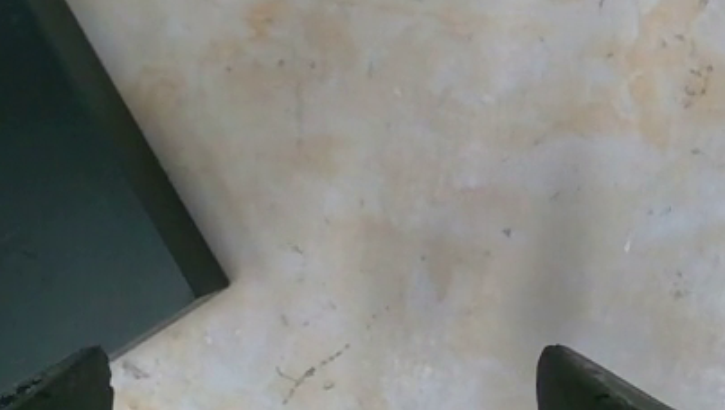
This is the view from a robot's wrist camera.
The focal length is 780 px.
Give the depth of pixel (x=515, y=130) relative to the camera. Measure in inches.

9.4

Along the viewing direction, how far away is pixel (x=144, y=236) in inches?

9.6

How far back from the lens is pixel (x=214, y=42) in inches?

10.3

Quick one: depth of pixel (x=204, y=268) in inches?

10.1

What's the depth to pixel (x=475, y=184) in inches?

9.6

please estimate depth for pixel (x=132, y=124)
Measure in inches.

10.5

